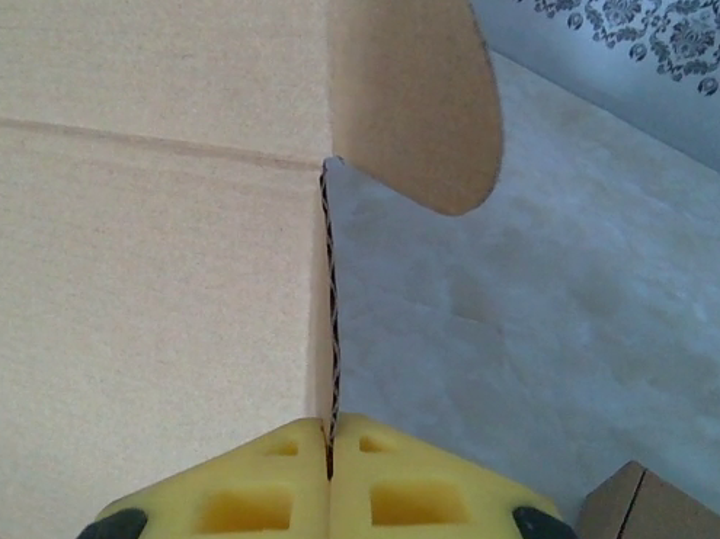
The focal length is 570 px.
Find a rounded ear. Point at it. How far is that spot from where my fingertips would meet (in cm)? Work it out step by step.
Where the fingertips would meet: at (325, 448), depth ~ 9.3 cm
Rounded ear: at (418, 69), depth ~ 8.7 cm
Forward = object depth - fingertip depth = 8.7 - 9.3 = -0.6 cm
Right of the fingertips ~ 1.4 cm
Down from the fingertips ~ -6.0 cm
Distance = sqrt(forward**2 + right**2 + down**2) = sqrt((-0.6)**2 + 1.4**2 + (-6.0)**2) = 6.2 cm
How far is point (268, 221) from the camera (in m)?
0.115
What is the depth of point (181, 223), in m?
0.125
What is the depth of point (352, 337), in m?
0.329
